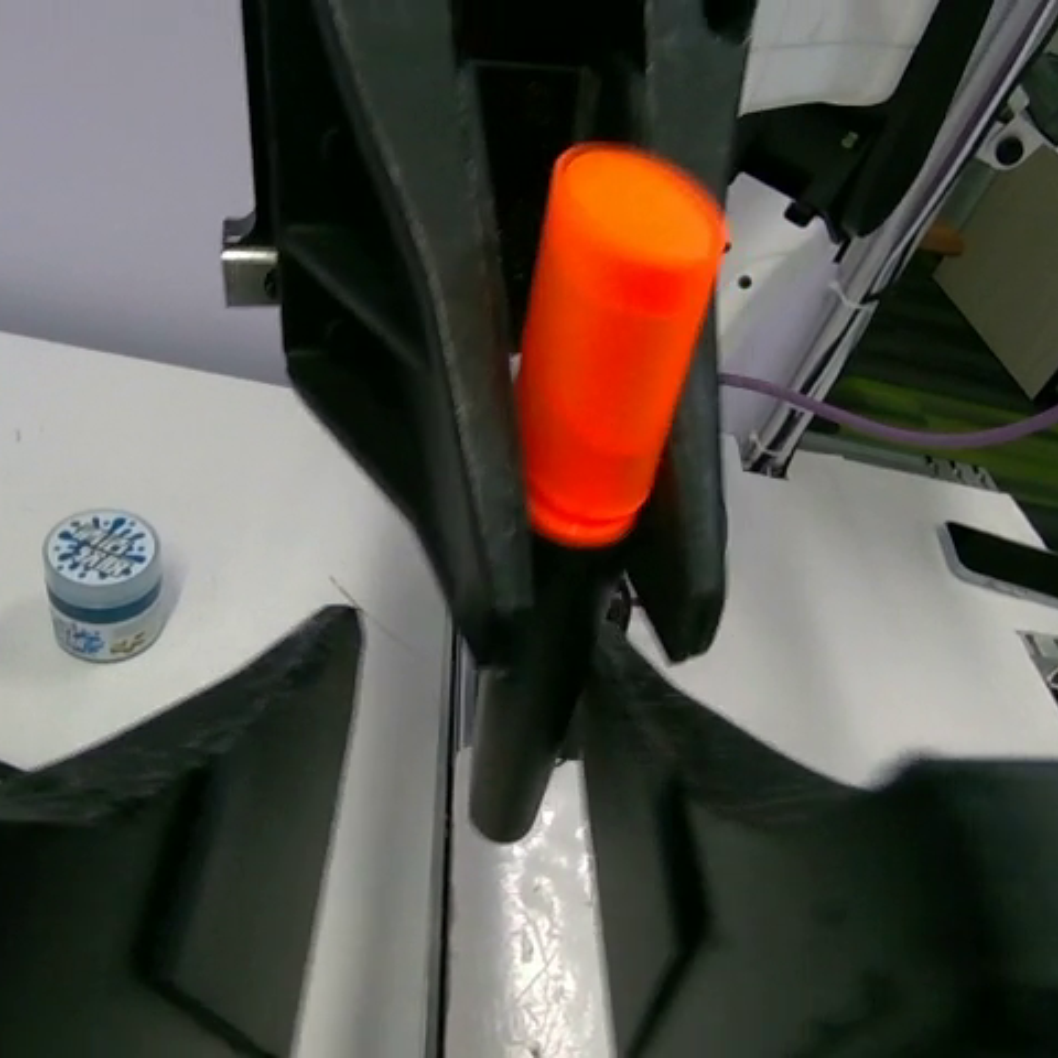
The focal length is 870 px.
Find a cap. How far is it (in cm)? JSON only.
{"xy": [635, 232], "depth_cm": 7.8}
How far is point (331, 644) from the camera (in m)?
0.13
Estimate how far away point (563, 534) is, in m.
0.10
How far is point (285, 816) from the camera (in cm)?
10.8
